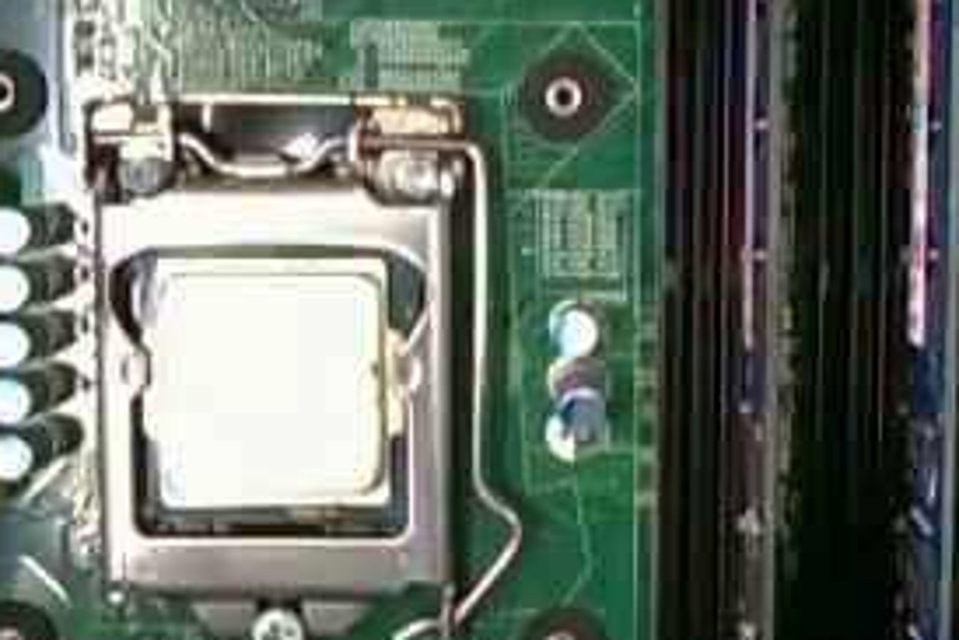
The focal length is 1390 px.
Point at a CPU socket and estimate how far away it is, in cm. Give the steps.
Position in the image: (274, 253)
Edge pixels: (274, 99), (274, 603)
Size in pixels = 603 - 99 = 504 px
True size ≈ 6.7 cm
Depth = focal length · true size / size in pixels = 1390 · 6.7 / 504 = 18.5 cm
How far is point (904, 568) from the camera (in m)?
0.176
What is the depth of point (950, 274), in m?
0.163
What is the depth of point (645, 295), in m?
0.186
